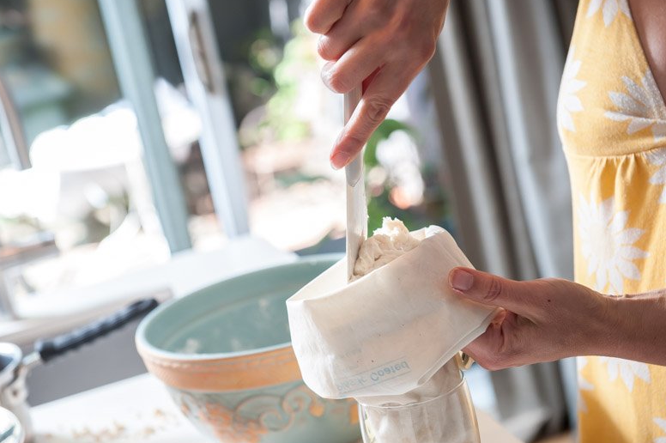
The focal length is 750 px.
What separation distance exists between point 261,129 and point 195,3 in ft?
2.56

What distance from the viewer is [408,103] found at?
2832 mm

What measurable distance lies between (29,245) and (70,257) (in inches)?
47.4

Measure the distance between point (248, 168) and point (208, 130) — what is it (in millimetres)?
614

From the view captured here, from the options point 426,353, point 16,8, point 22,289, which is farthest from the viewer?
point 22,289

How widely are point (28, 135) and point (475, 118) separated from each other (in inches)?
54.3

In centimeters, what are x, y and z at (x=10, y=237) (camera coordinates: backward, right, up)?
(-241, -104, -5)

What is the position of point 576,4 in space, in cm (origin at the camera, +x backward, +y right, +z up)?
(-199, 65, 58)

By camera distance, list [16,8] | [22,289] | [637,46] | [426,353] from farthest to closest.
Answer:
1. [22,289]
2. [16,8]
3. [637,46]
4. [426,353]

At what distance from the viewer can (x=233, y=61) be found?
2872mm

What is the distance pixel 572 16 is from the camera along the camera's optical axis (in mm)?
1968

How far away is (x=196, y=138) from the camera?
2.65 m

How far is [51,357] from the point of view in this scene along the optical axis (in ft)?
3.06

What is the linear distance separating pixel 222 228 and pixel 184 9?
2.45 ft

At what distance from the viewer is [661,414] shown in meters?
0.80

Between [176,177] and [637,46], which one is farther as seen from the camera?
[176,177]

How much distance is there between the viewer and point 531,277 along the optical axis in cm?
215

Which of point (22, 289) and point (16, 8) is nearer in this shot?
point (16, 8)

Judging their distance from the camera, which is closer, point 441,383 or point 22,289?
point 441,383

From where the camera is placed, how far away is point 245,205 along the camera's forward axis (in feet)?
8.33

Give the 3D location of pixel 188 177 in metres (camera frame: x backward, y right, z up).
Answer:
(-2.63, -0.51, 0.16)

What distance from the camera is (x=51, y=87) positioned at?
91.4 inches

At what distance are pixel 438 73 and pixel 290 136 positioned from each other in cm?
104
